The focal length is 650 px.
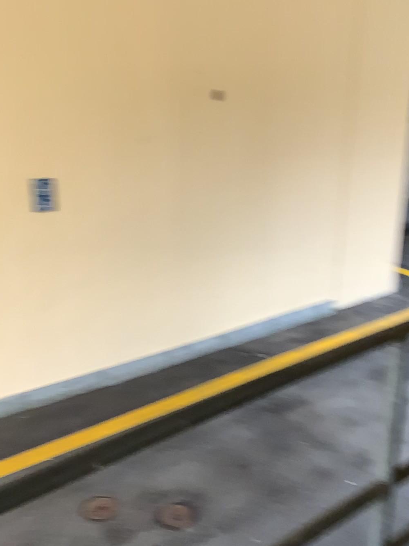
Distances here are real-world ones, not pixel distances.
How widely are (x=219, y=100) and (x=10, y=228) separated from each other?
1.83m

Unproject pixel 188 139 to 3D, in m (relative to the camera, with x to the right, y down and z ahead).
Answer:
(-0.12, -1.00, 4.91)

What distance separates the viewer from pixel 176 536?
3.51 metres

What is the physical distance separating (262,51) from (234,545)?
139 inches

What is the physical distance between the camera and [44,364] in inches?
188

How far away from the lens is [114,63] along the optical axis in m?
4.49

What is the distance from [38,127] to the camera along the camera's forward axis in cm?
431

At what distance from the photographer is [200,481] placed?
13.0 ft

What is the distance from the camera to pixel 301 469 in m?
4.09

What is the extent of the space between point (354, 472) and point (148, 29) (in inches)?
129

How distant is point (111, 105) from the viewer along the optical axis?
4.55 meters

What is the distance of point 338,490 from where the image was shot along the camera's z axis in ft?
12.6

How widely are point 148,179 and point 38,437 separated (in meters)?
2.00

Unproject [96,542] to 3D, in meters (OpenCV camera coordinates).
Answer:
(-0.58, 1.45, 3.48)

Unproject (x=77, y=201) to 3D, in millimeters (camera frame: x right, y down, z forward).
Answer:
(-890, -502, 4604)

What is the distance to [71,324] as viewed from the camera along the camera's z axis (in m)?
4.82
